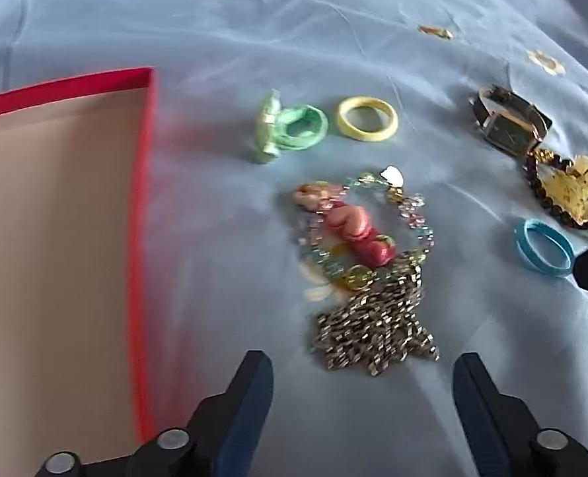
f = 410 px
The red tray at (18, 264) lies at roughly 18 centimeters from the camera.
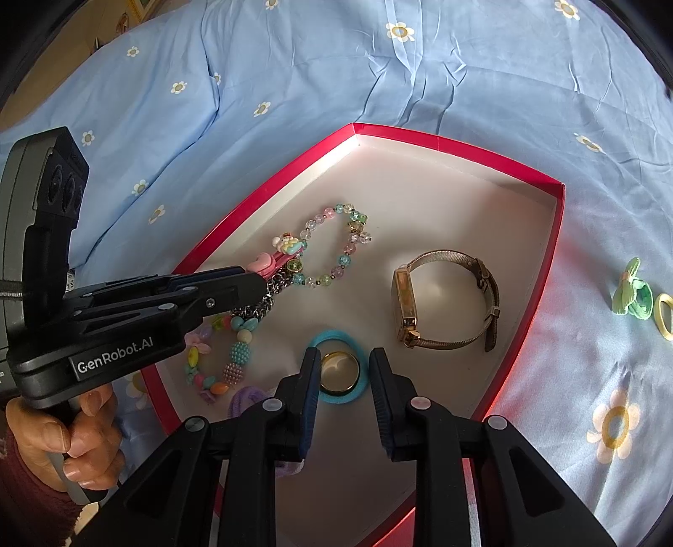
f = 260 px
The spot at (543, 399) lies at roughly 9 centimeters from the camera.
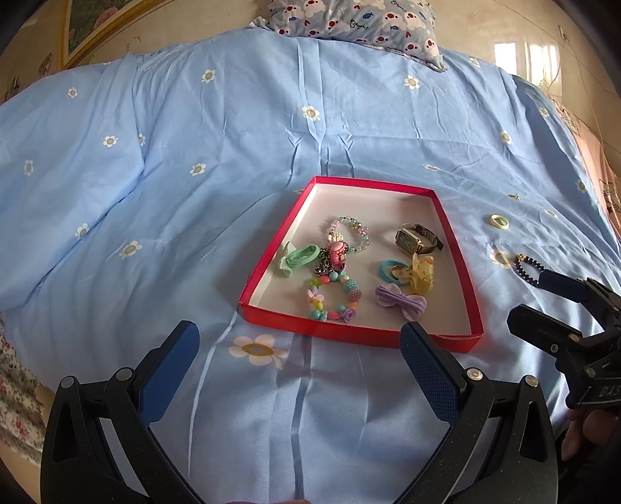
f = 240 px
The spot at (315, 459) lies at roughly 11 centimeters from the camera.
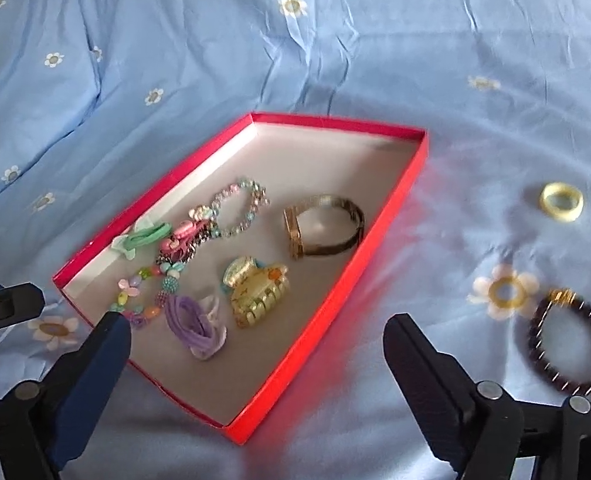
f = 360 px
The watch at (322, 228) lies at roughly 28 centimeters from the camera.
